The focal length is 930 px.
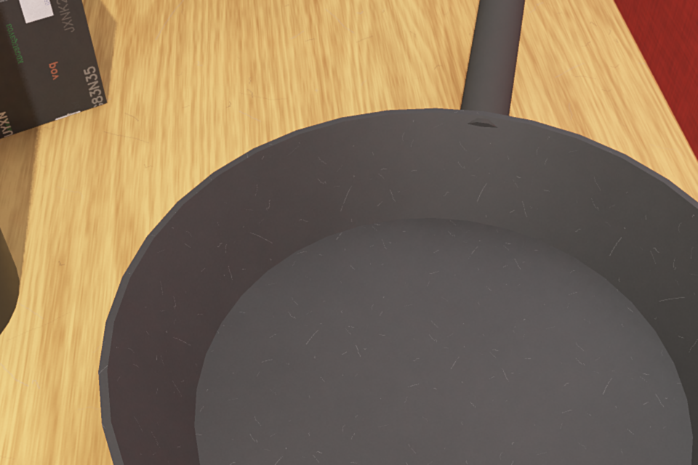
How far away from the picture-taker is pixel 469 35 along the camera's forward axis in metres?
0.520

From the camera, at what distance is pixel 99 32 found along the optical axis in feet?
1.716

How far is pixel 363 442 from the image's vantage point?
0.341 meters

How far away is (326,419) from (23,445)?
112 millimetres

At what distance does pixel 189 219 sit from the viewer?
36.9 cm

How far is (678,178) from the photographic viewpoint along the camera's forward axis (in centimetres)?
44.1

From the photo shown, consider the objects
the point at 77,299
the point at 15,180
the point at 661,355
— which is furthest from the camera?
the point at 15,180

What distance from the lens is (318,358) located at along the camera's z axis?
1.201 feet

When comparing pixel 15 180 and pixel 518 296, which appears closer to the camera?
pixel 518 296

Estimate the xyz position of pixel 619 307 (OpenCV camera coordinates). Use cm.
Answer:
(11.1, 3.1, 38.3)

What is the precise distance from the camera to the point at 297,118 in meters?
0.472

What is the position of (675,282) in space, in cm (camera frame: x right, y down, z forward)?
(12.9, 2.0, 36.9)

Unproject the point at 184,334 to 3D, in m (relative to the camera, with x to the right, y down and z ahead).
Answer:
(-0.063, 0.039, 0.359)

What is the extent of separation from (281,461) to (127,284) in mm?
85

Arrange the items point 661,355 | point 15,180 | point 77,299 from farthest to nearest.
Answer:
1. point 15,180
2. point 77,299
3. point 661,355

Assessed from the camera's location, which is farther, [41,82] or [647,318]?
[41,82]

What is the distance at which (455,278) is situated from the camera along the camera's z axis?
394 millimetres

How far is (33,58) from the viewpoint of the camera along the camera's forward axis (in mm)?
441

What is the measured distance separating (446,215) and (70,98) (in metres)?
0.198

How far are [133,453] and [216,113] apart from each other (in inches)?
8.62

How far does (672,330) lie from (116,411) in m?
0.213

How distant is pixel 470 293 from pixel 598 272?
0.056 metres
